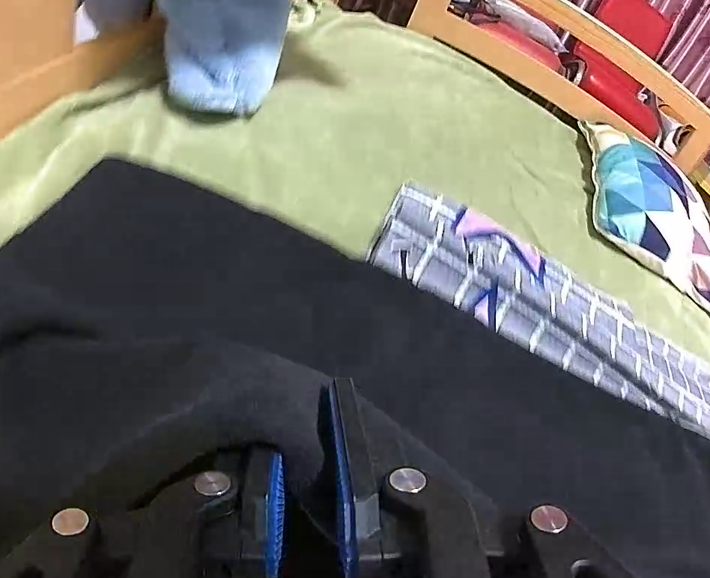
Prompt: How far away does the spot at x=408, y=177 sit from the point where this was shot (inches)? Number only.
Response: 20.6

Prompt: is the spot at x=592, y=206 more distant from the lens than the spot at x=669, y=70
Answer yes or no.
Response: no

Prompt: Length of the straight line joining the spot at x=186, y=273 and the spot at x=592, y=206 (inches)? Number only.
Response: 25.8

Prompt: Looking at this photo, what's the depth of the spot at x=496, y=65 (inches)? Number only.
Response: 34.0

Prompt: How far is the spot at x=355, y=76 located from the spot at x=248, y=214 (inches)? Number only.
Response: 16.5

